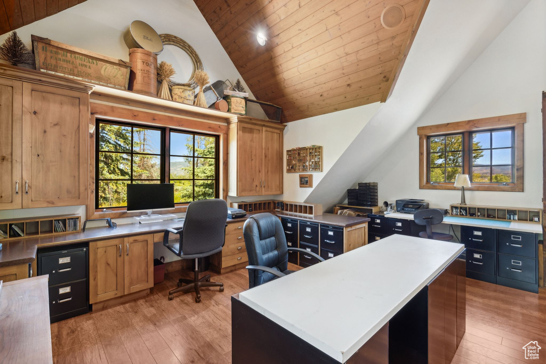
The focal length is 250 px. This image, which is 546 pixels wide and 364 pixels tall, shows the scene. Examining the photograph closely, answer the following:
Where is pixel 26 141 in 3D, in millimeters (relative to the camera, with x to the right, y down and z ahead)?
(-2316, -381, 2371)

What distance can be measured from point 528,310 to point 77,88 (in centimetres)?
524

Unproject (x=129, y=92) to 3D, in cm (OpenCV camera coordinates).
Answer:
(-164, -103, 289)

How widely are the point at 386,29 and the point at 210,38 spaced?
106 inches

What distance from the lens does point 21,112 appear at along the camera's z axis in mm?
2340

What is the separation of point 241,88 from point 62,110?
2.55 meters

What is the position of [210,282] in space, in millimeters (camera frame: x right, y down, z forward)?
(-762, 1236, 3098)

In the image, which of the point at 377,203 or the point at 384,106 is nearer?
the point at 384,106

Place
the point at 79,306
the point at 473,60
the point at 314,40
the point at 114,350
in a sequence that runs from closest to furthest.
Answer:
the point at 114,350, the point at 79,306, the point at 314,40, the point at 473,60

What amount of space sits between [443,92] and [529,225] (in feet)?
7.42

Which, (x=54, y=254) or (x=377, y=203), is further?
(x=377, y=203)

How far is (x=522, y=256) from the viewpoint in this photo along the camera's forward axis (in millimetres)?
3096

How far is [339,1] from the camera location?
2.71 m

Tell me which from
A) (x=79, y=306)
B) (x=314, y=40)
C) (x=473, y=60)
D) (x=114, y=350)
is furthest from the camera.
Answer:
(x=473, y=60)

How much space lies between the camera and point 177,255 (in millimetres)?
2787

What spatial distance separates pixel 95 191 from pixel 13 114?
109cm

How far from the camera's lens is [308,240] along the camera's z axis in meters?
3.92

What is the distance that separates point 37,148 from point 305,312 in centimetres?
289

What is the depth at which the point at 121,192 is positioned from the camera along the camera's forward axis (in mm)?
3348

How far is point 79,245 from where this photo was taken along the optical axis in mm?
2498

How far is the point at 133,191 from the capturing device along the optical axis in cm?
319

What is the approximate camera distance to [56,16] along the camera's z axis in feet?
9.06

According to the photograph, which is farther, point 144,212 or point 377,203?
point 377,203
